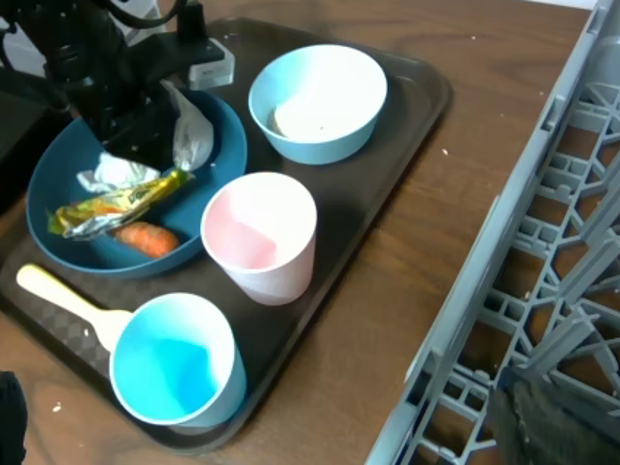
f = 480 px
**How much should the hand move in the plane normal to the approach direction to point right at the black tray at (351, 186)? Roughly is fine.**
87 millimeters right, 60 millimeters down

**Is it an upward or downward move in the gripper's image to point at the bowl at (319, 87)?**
up

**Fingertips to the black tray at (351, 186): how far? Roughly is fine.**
339 millimeters

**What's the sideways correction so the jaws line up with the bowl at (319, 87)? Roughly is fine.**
65 millimeters right

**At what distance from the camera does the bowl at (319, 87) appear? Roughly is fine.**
456 millimeters

